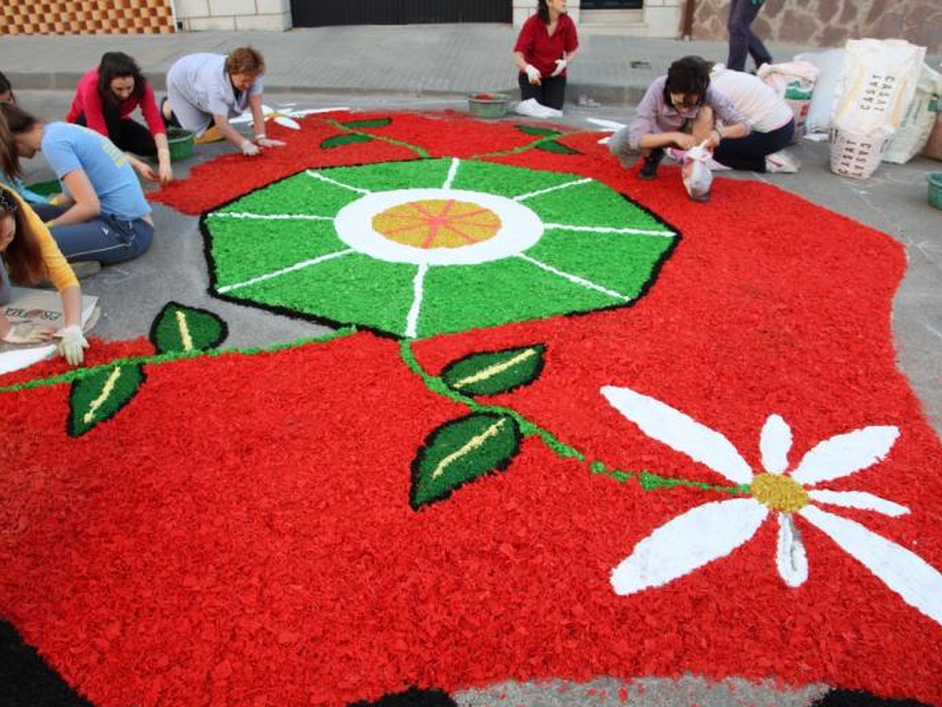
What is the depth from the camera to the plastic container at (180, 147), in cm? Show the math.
Edges: (178, 128), (178, 161)
True size across the view ≈ 24.5 cm
Apparent size = 161 − 128 = 33 px
Focal length ≈ 700 px
Distance from the camera = focal length × true size ÷ apparent size = 700 × 24.5 ÷ 33 = 519.7 cm
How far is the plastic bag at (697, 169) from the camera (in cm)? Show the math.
Edges: (697, 145), (698, 201)
True size across the view ≈ 33.4 cm
Apparent size = √((698 − 697)² + (201 − 145)²) = 56 px
Distance from the camera = focal length × true size ÷ apparent size = 700 × 33.4 ÷ 56 = 417.5 cm
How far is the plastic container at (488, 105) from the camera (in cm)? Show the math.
Edges: (468, 105), (509, 105)
True size across the view ≈ 36.9 cm
Apparent size = 509 − 468 = 41 px
Distance from the camera = focal length × true size ÷ apparent size = 700 × 36.9 ÷ 41 = 630.0 cm
